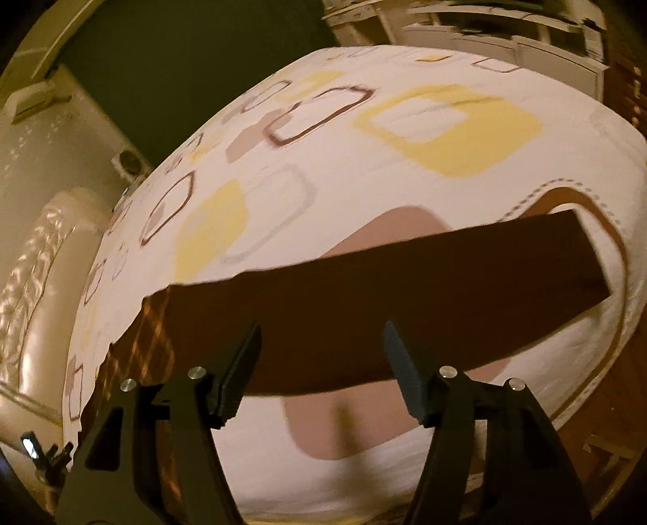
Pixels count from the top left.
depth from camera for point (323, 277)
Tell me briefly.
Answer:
From where the picture was taken, point (323, 277) is about 22.2 centimeters away.
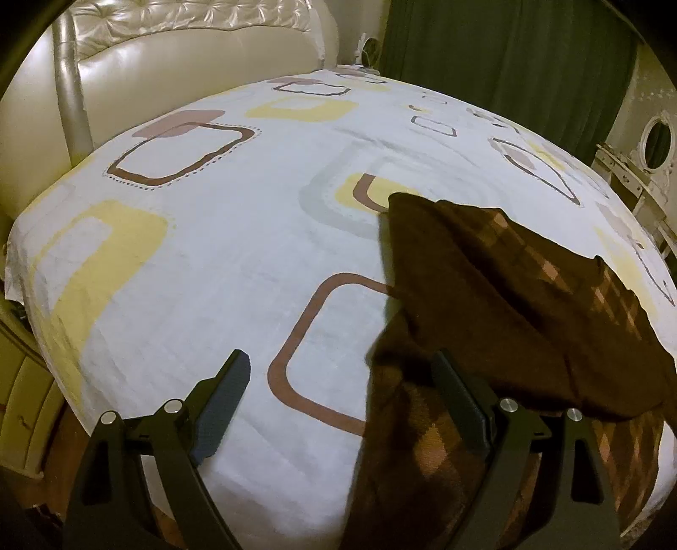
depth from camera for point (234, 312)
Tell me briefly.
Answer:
From where the picture was taken, point (234, 312) is about 14.9 centimeters away.
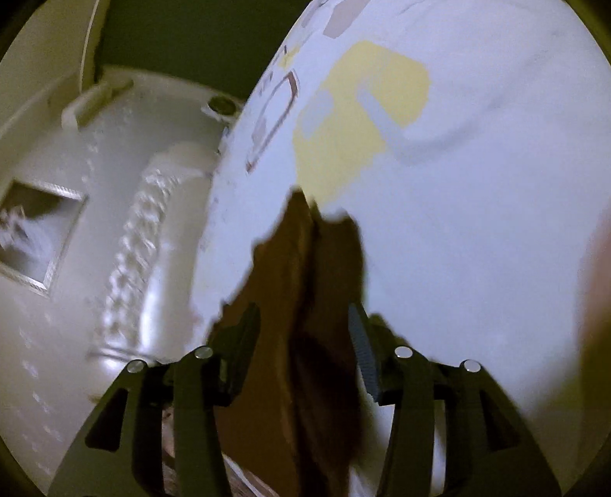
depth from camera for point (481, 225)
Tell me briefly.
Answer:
From where the picture was taken, point (481, 225) is about 10.1 centimeters away.
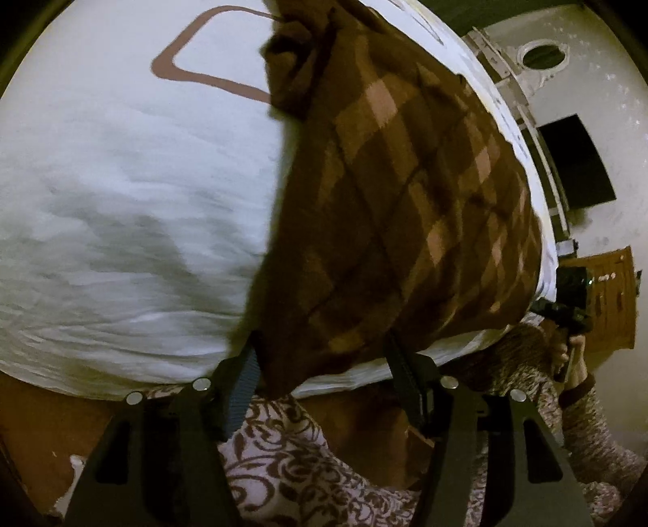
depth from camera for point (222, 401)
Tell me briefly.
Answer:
From where the picture was taken, point (222, 401) is about 6.9 centimeters away.
